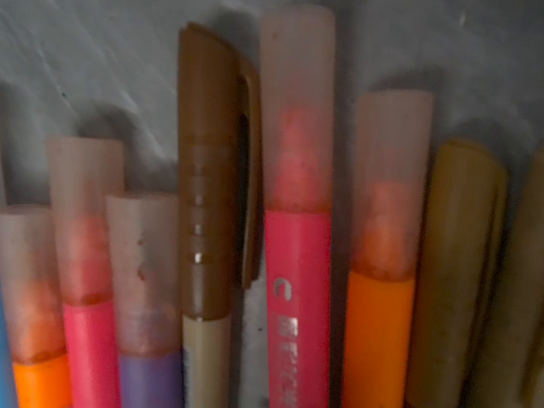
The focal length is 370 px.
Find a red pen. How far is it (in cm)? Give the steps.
Position in the image: (287, 237)
Endpoints: (267, 293), (329, 294)
Apparent size = sqrt((329 - 267)^2 + (294 - 293)^2) = 62 px
Physical size: about 1.4 cm
Distance from the camera = focal length * physical size / apparent size = 370 * 1.4 / 62 = 8.4 cm
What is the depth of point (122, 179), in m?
0.088
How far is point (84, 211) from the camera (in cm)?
8.4
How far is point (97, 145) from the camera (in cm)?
8.3
